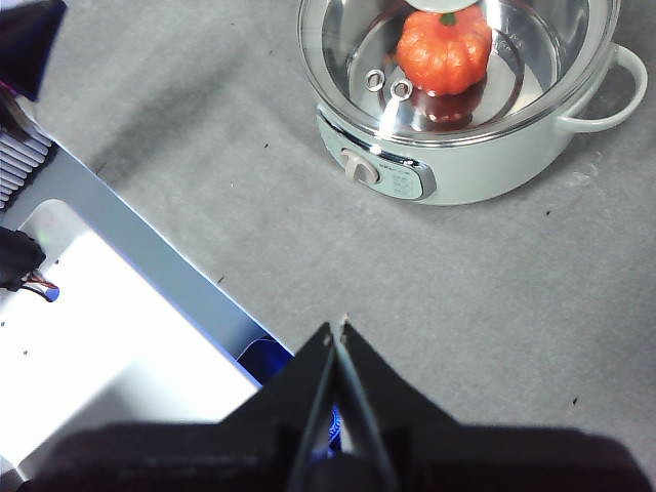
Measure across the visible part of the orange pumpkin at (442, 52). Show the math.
True size ≈ 8.2 cm
Edge pixels: (395, 57), (491, 47)
Size in pixels = sqrt((491 - 395)^2 + (57 - 47)^2) = 97 px
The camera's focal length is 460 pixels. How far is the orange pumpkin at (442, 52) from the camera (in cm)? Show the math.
Depth = focal length * true size / size in pixels = 460 * 8.2 / 97 = 38.9 cm
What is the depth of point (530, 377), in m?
0.40
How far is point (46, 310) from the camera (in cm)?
51.3
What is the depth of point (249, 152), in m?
0.53
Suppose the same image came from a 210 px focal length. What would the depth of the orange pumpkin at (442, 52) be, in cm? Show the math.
Depth = focal length * true size / size in pixels = 210 * 8.2 / 97 = 17.8 cm
